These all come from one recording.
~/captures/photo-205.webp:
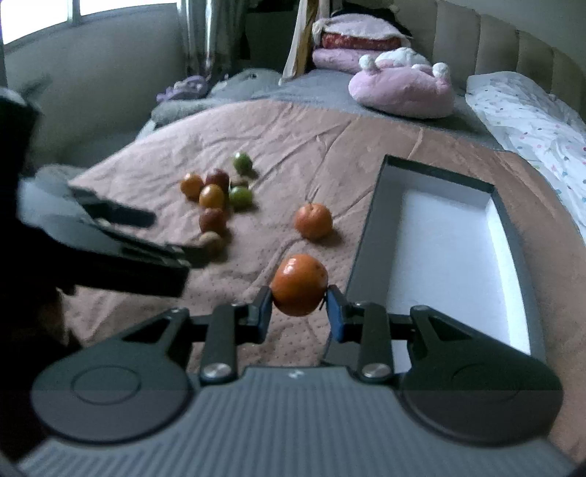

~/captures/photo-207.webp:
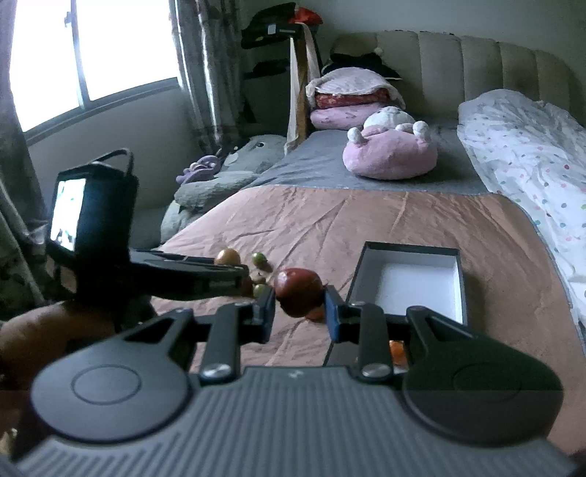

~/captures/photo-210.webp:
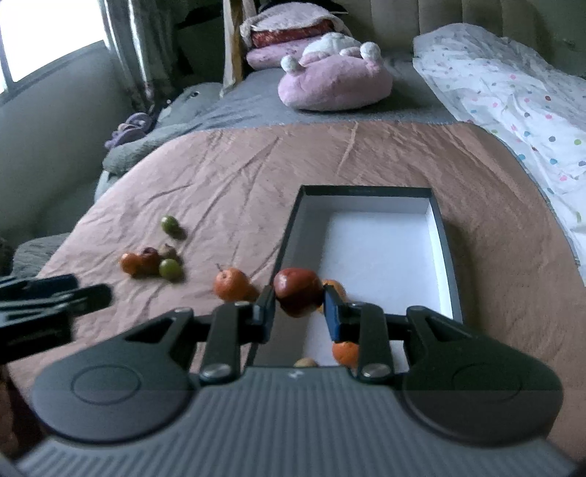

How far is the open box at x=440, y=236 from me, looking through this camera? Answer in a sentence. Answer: It's roughly 0.279 meters from the lens.
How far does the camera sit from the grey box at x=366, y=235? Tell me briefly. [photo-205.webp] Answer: Maybe 0.294 meters.
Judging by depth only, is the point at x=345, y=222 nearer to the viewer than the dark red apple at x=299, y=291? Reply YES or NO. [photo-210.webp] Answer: NO.
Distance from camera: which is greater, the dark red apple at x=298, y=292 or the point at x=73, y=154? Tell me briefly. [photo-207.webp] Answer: Farther: the point at x=73, y=154
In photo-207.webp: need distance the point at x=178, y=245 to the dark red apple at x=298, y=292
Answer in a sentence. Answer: It comes to 0.582 meters.
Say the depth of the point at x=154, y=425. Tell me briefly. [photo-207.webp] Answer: 0.035 meters.
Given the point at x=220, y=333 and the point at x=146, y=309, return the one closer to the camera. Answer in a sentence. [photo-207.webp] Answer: Pretty sure it's the point at x=220, y=333.
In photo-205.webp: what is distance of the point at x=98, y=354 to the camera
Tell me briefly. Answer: Around 0.051 meters.
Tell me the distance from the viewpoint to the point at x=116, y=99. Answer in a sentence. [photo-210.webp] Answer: It's about 1.220 meters away.
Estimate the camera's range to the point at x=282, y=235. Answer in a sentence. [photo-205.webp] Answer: I'd say 0.296 meters.
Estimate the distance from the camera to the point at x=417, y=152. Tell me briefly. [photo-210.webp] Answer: Looks like 0.451 meters.
